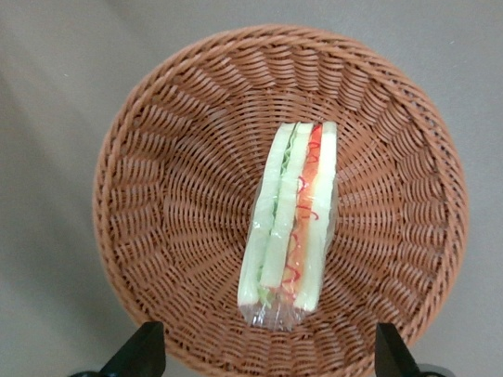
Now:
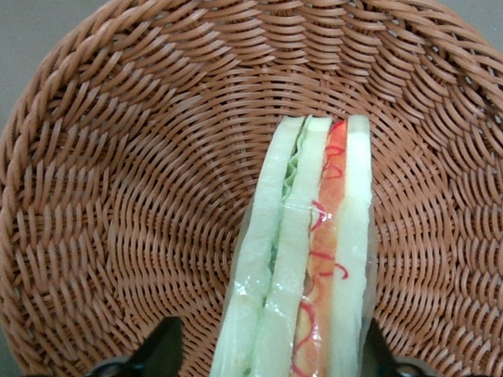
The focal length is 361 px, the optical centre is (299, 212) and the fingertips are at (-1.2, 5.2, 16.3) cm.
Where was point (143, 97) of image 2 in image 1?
[188, 112]
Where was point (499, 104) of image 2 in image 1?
[414, 115]
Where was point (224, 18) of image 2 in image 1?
[242, 62]
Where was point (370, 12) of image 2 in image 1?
[334, 58]
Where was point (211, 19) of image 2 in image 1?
[233, 62]
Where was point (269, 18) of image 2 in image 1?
[270, 61]
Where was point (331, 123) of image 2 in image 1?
[313, 127]
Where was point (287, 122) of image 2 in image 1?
[284, 127]
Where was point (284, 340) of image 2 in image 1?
[281, 249]
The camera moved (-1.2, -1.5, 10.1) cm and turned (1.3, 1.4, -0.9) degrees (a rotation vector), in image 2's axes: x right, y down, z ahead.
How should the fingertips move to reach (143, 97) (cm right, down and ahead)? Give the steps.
Match in image 1: (188, 112)
Lens distortion: small
With the camera's turn undone = (188, 112) rotated by (-1.3, -1.4, 0.9) degrees = (181, 118)
Parallax in x = 181 - 143 = 38 px
Pixels from centre = 181 - 299 = -118 px
Depth = (focal length · move right - pixels from centre · move ahead) / parallax = (361 · (-1.2) - (-118) · 10.1) / 38 = (-433.2 - (-1191.8)) / 38 = 758.6 / 38 = 20.0 cm
Right of the camera = (x - centre x) · depth / focal length = (143 - 299) · 20.0 / 361 = -8.6 cm
Down from the camera = (y - centre y) · depth / focal length = (97 - 212) · 20.0 / 361 = -6.4 cm
Offset = (right, down, depth) - fingertips = (-8.6, -6.4, 20.0) - (-1.2, 5.2, 16.3) = (-7.4, -11.6, 3.7) cm
Would the fingertips close on that exact spot? no
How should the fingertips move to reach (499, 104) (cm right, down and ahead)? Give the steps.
Match in image 1: (414, 115)
Lens distortion: small
With the camera's turn undone = (414, 115) rotated by (-1.3, -1.4, 0.9) degrees = (405, 126)
Parallax in x = 405 - 499 = -94 px
Pixels from centre = 405 - 299 = 106 px
Depth = (focal length · move right - pixels from centre · move ahead) / parallax = (361 · (-1.2) - 106 · 10.1) / (-94) = (-433.2 - 1070.6) / (-94) = -1503.8 / (-94) = 16.0 cm
Right of the camera = (x - centre x) · depth / focal length = (499 - 299) · 16.0 / 361 = 8.9 cm
Down from the camera = (y - centre y) · depth / focal length = (104 - 212) · 16.0 / 361 = -4.8 cm
Offset = (right, down, depth) - fingertips = (8.9, -4.8, 16.0) - (-1.2, 5.2, 16.3) = (10.1, -10.0, -0.3) cm
Would the fingertips close on that exact spot? no
